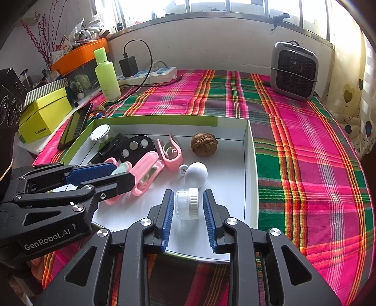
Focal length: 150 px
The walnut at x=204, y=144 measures 3.0 centimeters across.
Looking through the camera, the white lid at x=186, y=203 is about 10.7 centimeters away.
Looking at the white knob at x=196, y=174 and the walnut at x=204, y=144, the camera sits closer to the white knob.
